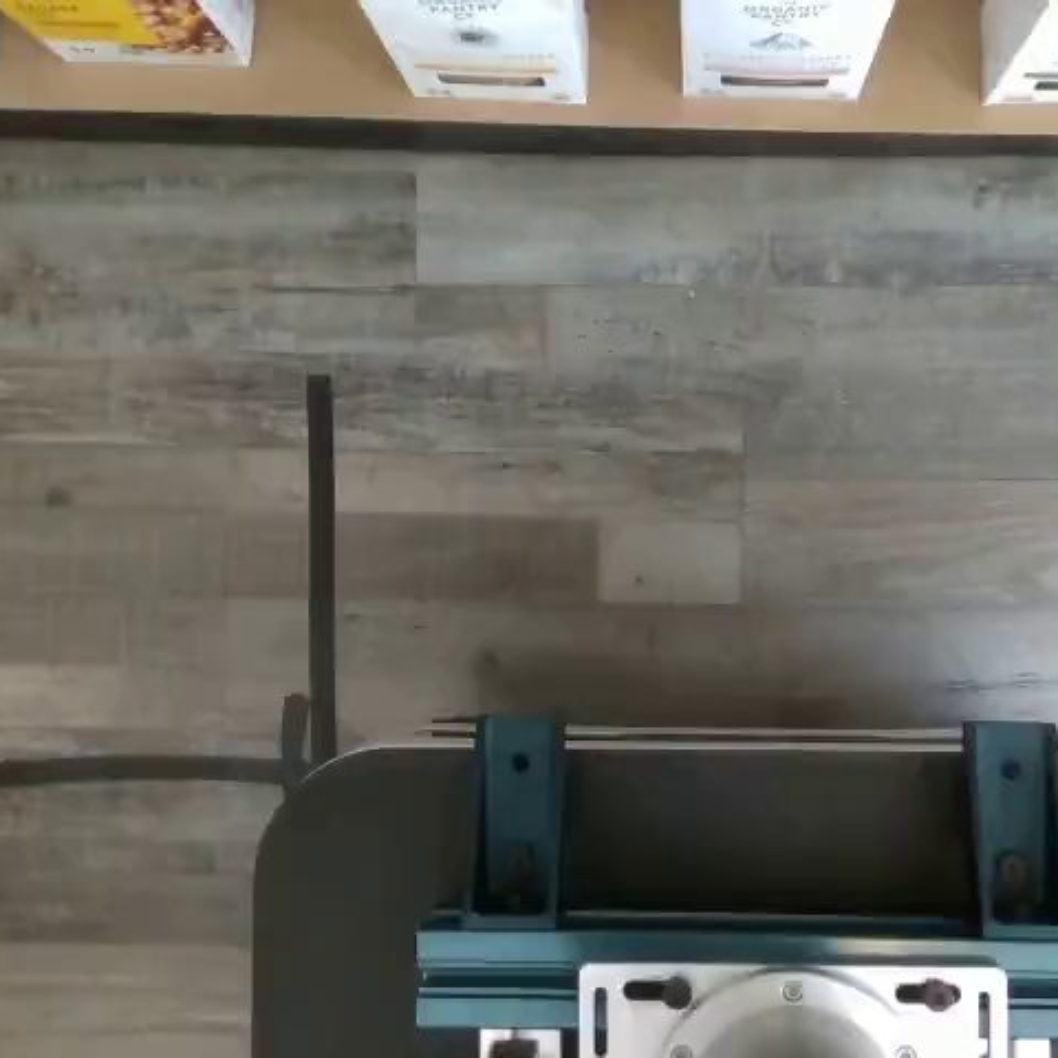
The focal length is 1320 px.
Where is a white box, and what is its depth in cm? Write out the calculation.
Location: (461, 49)
Edges: (389, 51), (587, 51)
Span in the image = 587 - 389 = 198 px
True span: about 12.4 cm
Distance = focal length * true span / span in the image = 1320 * 12.4 / 198 = 82.7 cm
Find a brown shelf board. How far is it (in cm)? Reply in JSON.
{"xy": [320, 60], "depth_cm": 92.6}
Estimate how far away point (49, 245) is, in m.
1.007
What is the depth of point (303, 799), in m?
0.665
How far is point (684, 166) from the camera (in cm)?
99.4
